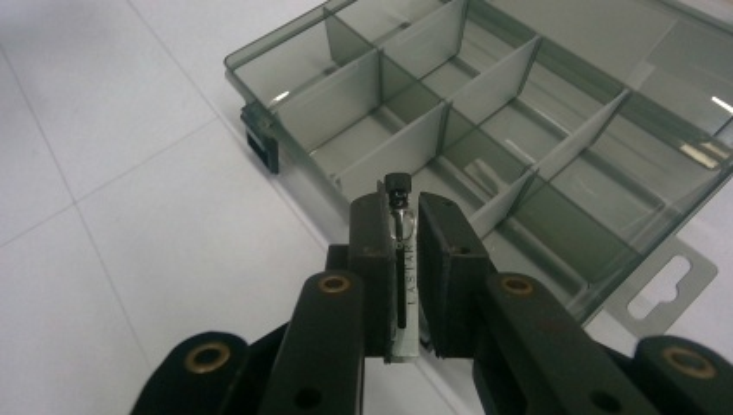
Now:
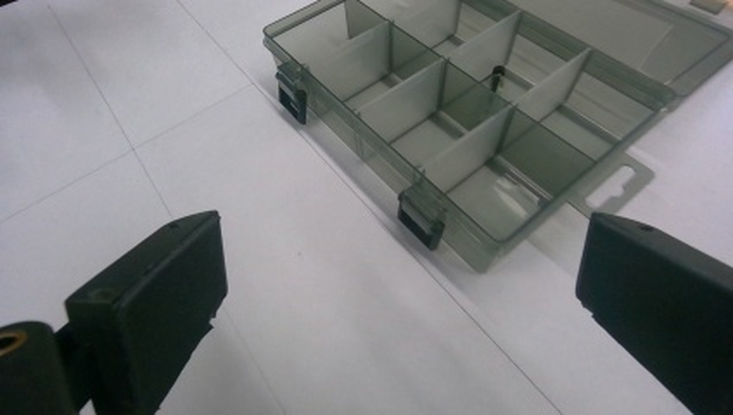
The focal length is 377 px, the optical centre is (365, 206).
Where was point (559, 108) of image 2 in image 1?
[583, 152]
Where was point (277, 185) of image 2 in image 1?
[244, 253]
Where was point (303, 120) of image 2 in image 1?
[275, 169]
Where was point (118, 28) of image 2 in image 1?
[65, 44]
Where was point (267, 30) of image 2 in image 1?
[228, 60]
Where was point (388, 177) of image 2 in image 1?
hidden
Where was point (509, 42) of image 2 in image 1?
[524, 71]
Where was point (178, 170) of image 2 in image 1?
[127, 231]
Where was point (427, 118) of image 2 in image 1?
[425, 166]
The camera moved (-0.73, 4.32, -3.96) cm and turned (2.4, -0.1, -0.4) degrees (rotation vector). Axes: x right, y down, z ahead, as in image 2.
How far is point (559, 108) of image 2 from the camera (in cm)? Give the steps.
Match in image 1: (583, 152)
Lens distortion: small
With the camera's turn undone = (583, 152) rotated by (-2.4, 0.1, 0.4) degrees = (583, 169)
Parallax in y = 169 - 108 = 61 px
Pixels from centre = 169 - 206 = -37 px
Depth = (focal length × move down - pixels from centre × move ahead) / parallax = (377 × 4.32 - (-37) × (-3.96)) / 61 = (1628.64 - 146.52) / 61 = 1482.12 / 61 = 24.3 cm
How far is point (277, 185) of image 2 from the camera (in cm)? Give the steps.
Match in image 1: (244, 253)
Lens distortion: small
With the camera's turn undone = (244, 253) rotated by (-2.4, 0.1, 0.4) degrees = (244, 268)
Parallax in y = 268 - 185 = 83 px
Pixels from centre = 268 - 206 = 62 px
Depth = (focal length × move down - pixels from centre × move ahead) / parallax = (377 × 4.32 - 62 × (-3.96)) / 83 = (1628.64 - (-245.52)) / 83 = 1874.16 / 83 = 22.6 cm
